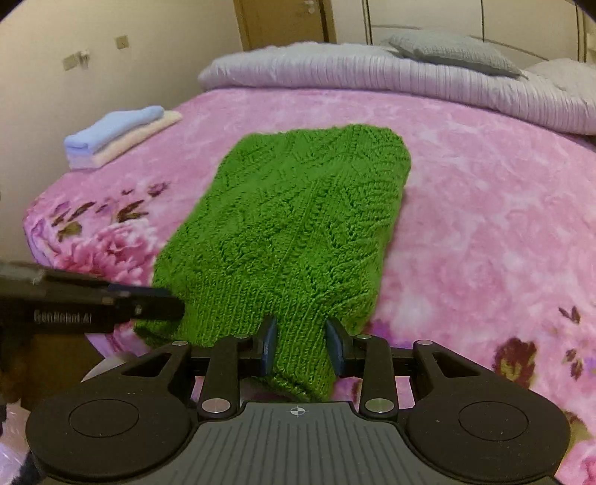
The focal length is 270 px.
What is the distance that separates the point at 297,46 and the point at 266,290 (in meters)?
1.17

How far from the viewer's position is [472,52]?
0.50m

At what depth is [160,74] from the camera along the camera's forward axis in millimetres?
1400

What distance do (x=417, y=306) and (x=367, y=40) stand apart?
6.318ft

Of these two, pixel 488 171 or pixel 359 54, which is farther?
pixel 359 54

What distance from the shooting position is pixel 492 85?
0.47 meters

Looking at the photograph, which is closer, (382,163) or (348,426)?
(348,426)

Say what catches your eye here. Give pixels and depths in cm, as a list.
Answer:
- folded lilac quilt [410,82]: 59.4 cm
- grey pillow [455,52]: 51.8 cm

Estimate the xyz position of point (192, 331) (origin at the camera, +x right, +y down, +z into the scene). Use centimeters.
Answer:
(-6.1, 5.1, 16.3)

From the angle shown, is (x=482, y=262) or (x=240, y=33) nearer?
(x=482, y=262)

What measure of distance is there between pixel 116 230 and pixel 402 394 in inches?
15.06

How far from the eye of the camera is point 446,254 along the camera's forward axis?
9.22 inches

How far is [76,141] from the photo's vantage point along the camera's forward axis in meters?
0.53

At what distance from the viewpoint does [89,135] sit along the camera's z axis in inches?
21.47

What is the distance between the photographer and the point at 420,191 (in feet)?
1.03

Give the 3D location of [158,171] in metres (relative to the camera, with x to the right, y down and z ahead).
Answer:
(-0.247, -0.153, 0.473)

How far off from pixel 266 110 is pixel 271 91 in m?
0.24

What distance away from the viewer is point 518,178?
0.32 meters
